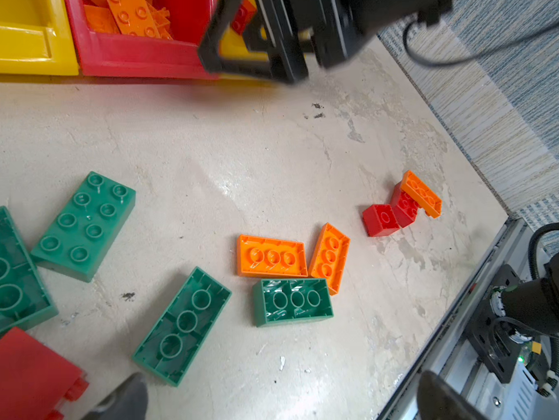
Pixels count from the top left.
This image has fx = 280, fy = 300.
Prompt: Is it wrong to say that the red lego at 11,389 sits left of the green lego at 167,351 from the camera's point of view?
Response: no

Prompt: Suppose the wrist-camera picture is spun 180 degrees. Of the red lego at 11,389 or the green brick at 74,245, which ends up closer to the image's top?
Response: the red lego

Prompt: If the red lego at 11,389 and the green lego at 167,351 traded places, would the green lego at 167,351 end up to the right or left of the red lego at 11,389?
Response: left

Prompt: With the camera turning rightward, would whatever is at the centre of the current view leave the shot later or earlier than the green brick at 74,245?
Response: later

